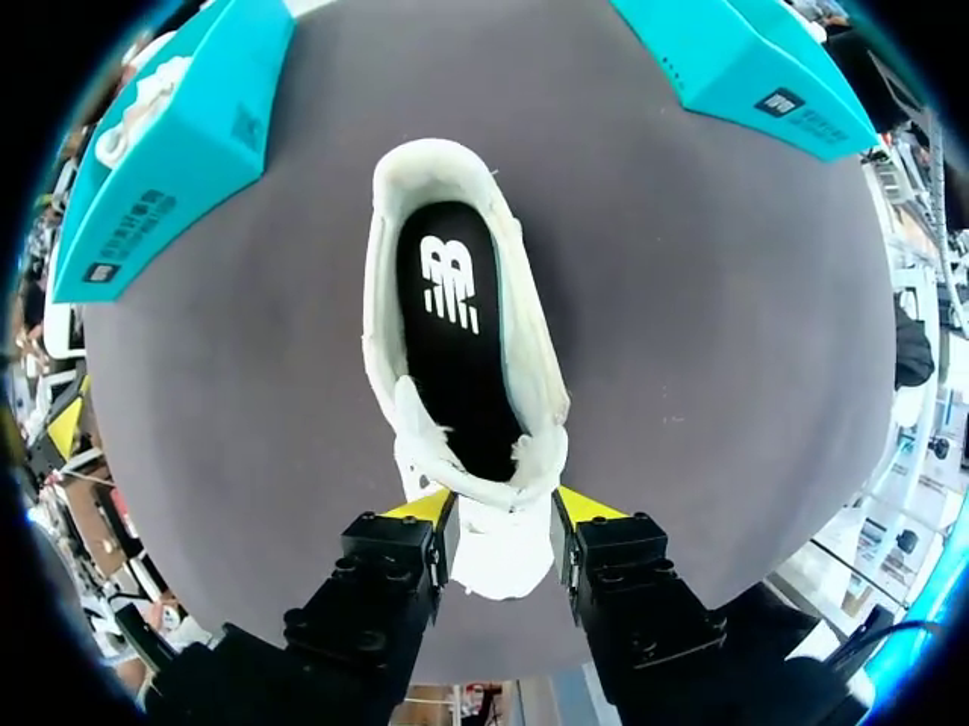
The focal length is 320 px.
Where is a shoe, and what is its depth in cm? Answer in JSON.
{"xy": [459, 354], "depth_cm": 18.2}
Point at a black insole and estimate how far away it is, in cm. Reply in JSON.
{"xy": [445, 248], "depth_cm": 16.9}
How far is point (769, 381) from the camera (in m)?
0.248
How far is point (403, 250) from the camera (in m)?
0.165
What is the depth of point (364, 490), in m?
0.230
